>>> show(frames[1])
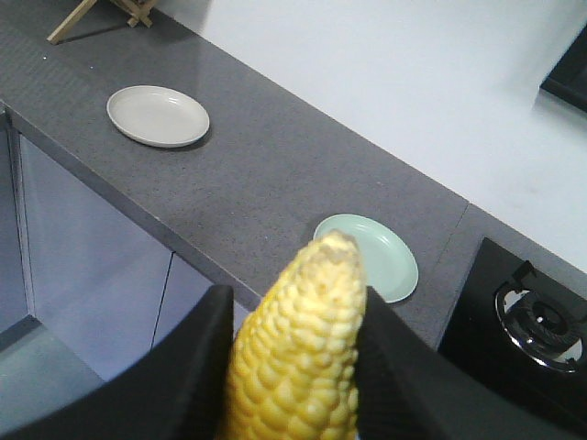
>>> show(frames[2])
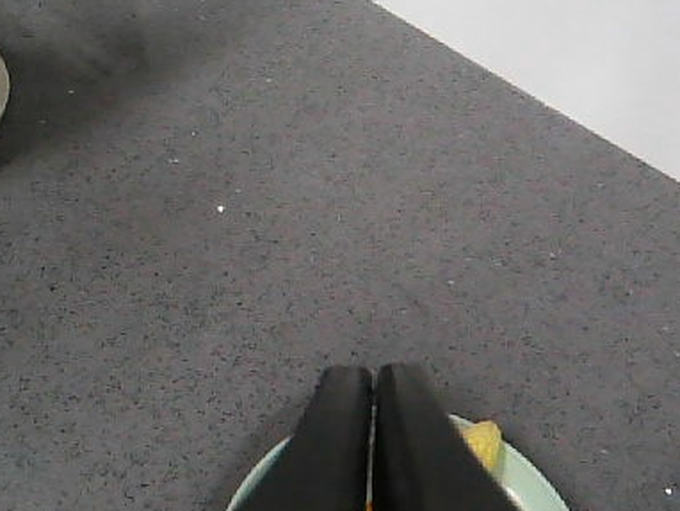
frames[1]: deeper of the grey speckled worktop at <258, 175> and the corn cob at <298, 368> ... the grey speckled worktop
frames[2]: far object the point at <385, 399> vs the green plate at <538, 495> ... the green plate at <538, 495>
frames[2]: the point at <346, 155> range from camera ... 68 cm
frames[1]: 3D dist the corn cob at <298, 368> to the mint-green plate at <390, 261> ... 77 cm
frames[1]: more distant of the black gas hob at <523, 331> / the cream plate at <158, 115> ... the cream plate
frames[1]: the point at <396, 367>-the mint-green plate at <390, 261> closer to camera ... the point at <396, 367>
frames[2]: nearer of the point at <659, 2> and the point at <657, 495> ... the point at <657, 495>
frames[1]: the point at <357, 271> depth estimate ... 11 cm
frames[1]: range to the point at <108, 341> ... 112 cm
